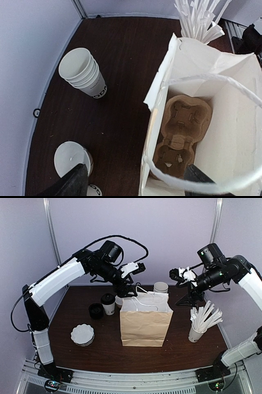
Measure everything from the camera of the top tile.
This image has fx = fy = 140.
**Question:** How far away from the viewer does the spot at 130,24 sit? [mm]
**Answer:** Approximately 526 mm.

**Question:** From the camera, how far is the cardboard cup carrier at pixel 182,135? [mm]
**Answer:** Approximately 290 mm.

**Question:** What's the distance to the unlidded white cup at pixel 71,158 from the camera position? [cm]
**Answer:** Approximately 35.2 cm.

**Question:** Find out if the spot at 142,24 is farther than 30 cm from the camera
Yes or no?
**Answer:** Yes.

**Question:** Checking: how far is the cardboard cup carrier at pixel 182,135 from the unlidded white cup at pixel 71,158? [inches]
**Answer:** Approximately 12.2 in.

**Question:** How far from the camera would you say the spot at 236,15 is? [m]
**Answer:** Approximately 0.433 m.

